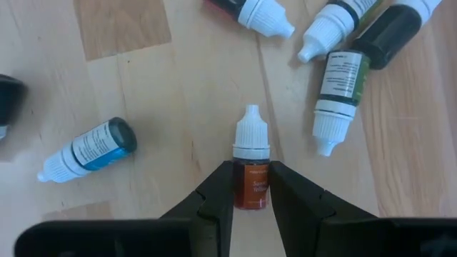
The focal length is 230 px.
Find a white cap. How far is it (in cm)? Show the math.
Location: (251, 146)
Edge pixels: (251, 105), (251, 159)
Apparent size = 159 - 105 = 54 px
True size ≈ 2.7 cm
Distance = focal length · true size / apparent size = 230 · 2.7 / 54 = 11.5 cm
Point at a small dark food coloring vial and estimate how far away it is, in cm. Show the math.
Location: (107, 143)
Edge pixels: (39, 179), (132, 130)
Apparent size = √((132 - 39)² + (179 - 130)²) = 105 px
True size ≈ 5.0 cm
Distance = focal length · true size / apparent size = 230 · 5.0 / 105 = 11.0 cm
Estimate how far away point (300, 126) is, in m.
0.12
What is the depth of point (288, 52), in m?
0.12
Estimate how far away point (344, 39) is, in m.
0.11
